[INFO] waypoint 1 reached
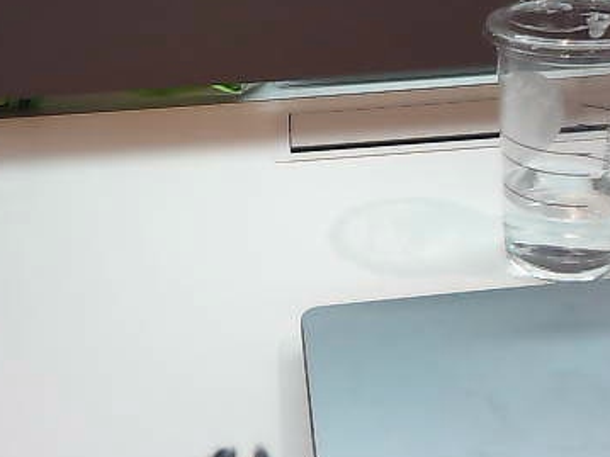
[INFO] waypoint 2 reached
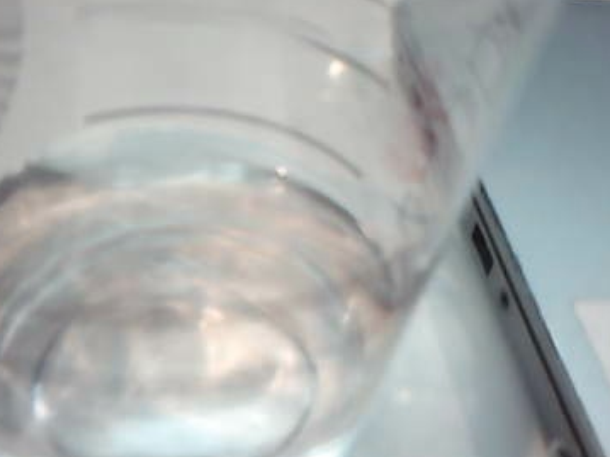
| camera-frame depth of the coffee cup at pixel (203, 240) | 7.0 inches |
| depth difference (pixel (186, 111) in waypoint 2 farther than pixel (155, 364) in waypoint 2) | 2.5 inches |
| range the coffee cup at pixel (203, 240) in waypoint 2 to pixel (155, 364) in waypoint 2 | 1.4 inches |
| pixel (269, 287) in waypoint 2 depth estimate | 6.7 inches |
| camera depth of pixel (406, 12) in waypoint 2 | 10.4 inches |
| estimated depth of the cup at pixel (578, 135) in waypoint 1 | 15.3 inches |
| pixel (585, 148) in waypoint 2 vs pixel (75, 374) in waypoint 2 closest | pixel (75, 374) in waypoint 2 |
